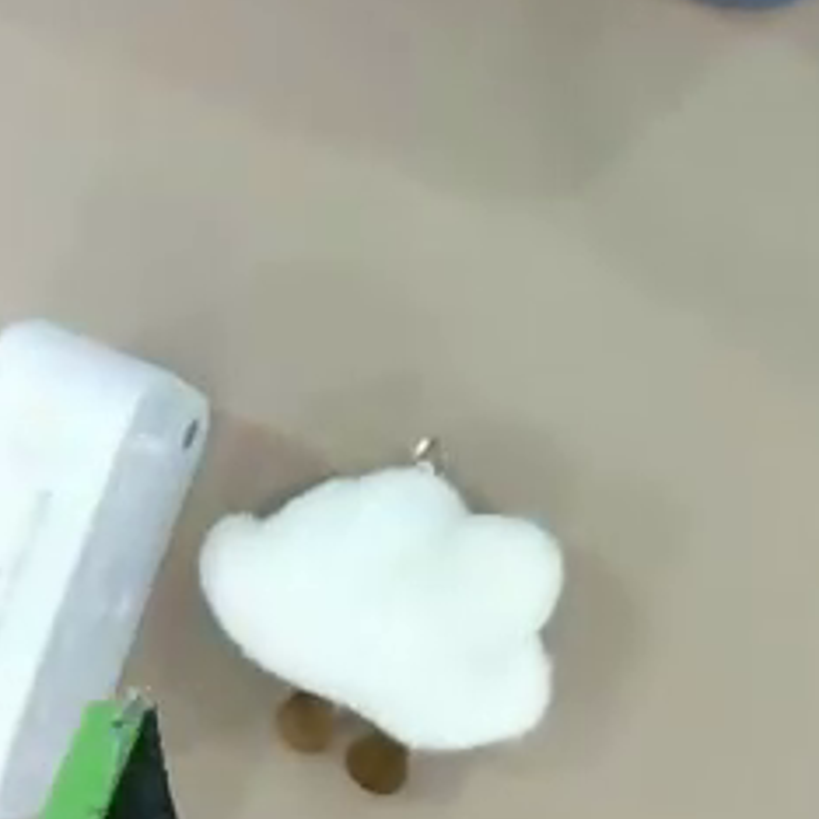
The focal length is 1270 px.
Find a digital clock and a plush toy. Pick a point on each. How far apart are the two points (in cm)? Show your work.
Digital clock: pixel (33, 561), depth ≈ 30.9 cm
Plush toy: pixel (393, 607), depth ≈ 33.3 cm
Offset across the image ≈ 9.3 cm
Depth offset = 33.3 − 30.9 = 2.4 cm
Straight-line distance = √(offset across the image² + depth offset²) = √(9.3² + 2.4²) = 9.6 cm
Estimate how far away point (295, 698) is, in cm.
34.9
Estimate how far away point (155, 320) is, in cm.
39.2
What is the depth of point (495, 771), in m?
0.359
